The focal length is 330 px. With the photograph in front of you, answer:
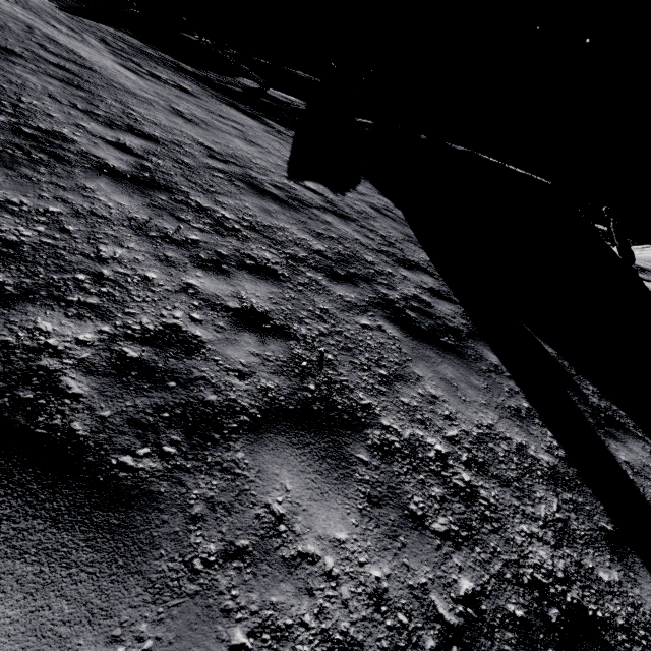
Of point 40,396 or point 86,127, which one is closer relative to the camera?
point 40,396

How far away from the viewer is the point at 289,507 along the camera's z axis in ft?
6.52

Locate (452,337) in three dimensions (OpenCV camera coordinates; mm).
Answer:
(1923, 178, 4941)

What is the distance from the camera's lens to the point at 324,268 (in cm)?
489

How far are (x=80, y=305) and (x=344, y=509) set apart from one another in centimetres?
243

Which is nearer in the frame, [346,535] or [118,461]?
[118,461]

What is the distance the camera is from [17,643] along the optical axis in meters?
1.19

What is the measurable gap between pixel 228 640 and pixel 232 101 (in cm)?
1784

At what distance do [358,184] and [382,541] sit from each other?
11087mm

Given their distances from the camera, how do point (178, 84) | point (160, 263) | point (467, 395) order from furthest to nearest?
1. point (178, 84)
2. point (467, 395)
3. point (160, 263)

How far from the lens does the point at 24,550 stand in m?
1.38

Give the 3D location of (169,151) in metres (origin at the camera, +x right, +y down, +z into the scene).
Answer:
(-2.83, -3.16, 5.90)

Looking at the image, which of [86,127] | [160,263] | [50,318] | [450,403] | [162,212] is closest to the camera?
[50,318]

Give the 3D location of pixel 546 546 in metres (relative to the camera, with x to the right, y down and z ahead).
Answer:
(1.78, 1.78, 2.62)

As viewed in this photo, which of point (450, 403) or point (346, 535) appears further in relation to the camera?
point (450, 403)

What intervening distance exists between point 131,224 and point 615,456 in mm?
6658

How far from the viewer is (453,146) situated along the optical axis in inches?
728

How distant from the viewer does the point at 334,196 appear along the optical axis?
845cm

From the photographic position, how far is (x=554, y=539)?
2.71 m

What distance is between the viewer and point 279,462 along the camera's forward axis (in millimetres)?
2184

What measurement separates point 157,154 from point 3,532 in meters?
5.82

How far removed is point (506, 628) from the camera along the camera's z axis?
1.99 metres

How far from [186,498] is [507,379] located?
4388 millimetres
